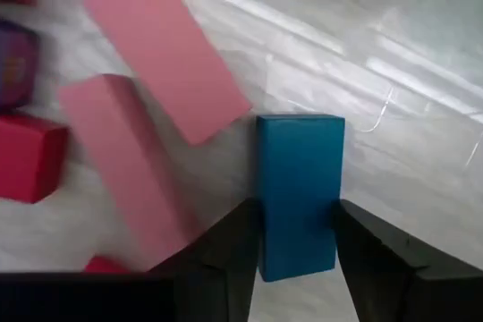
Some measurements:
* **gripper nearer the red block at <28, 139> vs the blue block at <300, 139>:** the blue block
